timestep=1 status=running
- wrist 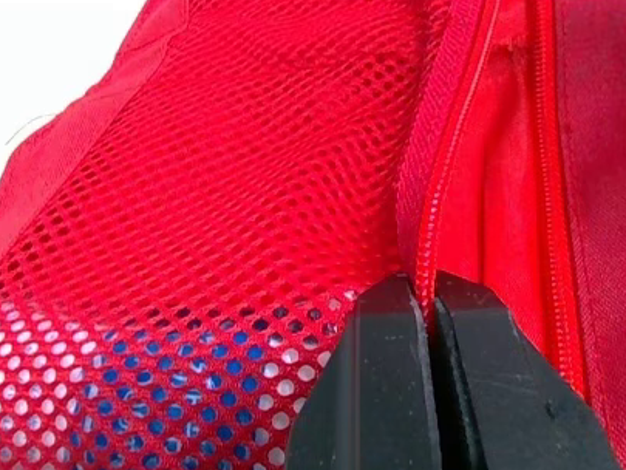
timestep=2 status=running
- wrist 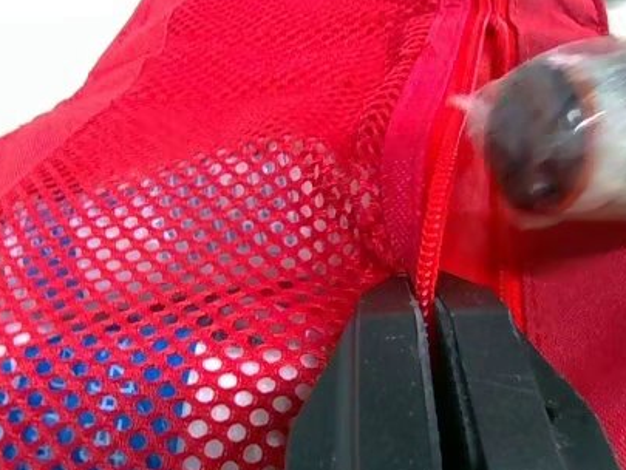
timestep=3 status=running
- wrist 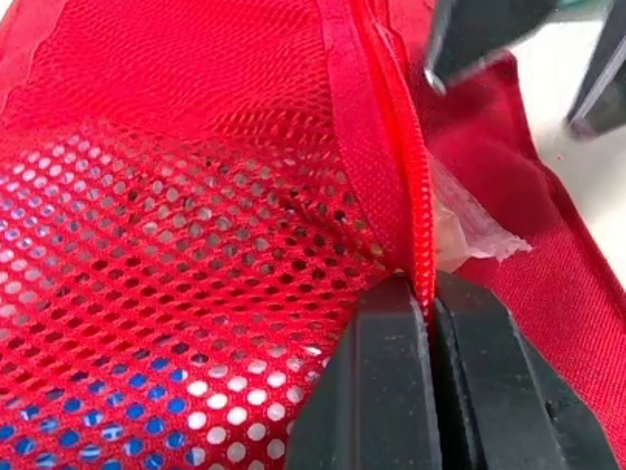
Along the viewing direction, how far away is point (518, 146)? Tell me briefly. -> 15.0 centimetres.
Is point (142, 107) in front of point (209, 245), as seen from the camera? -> no
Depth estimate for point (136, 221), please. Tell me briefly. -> I'd estimate 13.0 centimetres.
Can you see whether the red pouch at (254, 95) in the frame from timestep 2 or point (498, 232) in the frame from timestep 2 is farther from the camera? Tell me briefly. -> The red pouch at (254, 95) in the frame from timestep 2 is deeper.
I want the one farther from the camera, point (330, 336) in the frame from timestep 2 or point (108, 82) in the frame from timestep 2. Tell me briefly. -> Point (108, 82) in the frame from timestep 2.
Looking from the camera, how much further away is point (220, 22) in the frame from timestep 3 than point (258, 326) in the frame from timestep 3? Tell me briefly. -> Around 7.4 centimetres deeper.
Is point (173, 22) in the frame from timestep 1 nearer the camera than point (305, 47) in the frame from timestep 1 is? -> no
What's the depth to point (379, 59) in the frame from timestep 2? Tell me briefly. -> 15.4 centimetres.
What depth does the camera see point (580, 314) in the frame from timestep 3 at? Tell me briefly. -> Estimated at 11.3 centimetres.
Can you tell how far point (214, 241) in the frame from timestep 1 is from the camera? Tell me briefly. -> It's roughly 12.1 centimetres from the lens.
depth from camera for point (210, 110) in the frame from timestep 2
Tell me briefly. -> I'd say 15.8 centimetres.
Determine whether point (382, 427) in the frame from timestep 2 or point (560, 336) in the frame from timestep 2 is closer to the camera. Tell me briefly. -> Point (382, 427) in the frame from timestep 2 is closest.
